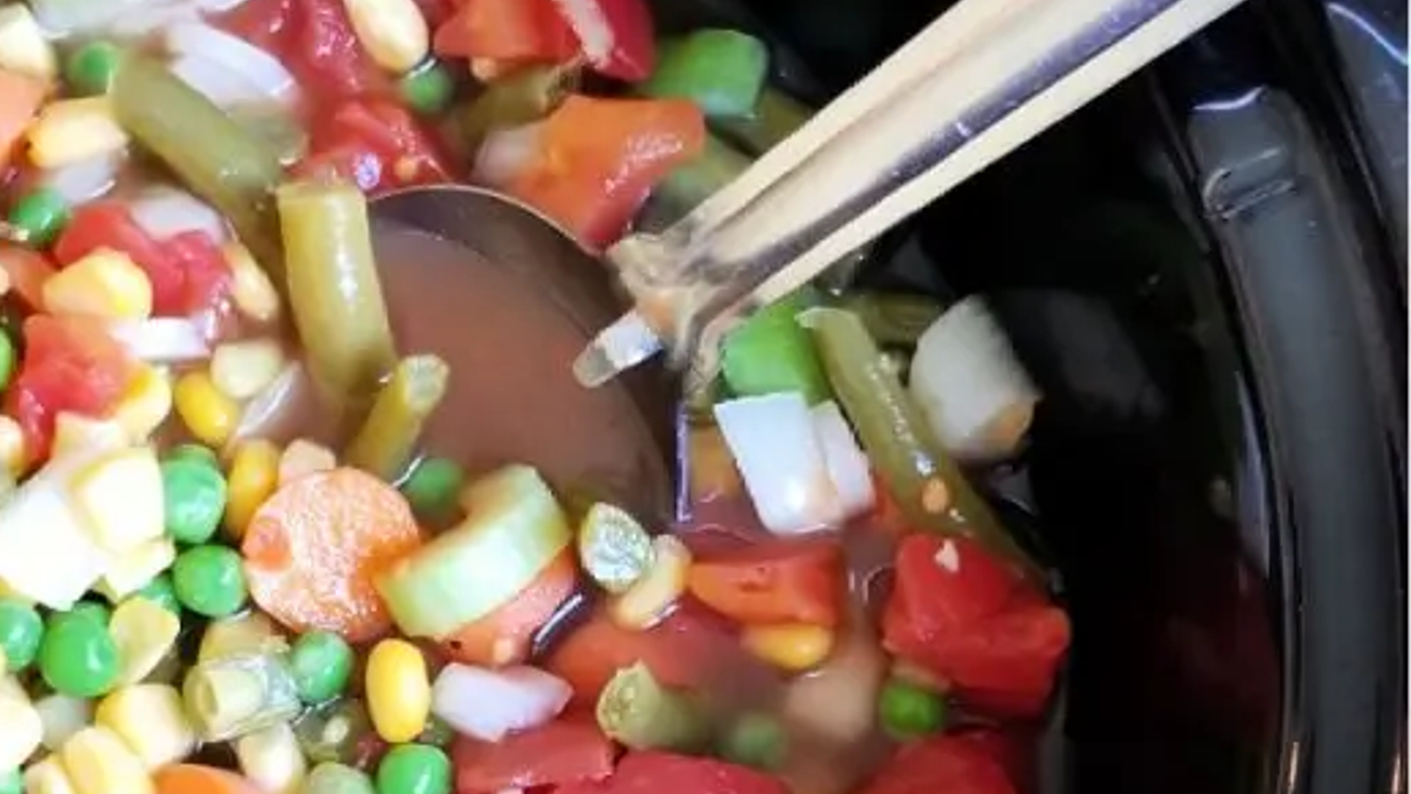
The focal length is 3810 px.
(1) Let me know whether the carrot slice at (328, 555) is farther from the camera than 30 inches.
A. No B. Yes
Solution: A.
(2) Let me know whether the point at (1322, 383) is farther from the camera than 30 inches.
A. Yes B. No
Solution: B.
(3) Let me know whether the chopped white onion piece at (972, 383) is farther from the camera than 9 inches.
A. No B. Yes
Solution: B.
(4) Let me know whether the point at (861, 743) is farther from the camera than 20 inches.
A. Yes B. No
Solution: B.
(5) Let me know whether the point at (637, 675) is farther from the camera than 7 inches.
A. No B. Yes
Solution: B.
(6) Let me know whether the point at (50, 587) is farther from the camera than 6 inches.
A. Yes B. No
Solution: A.
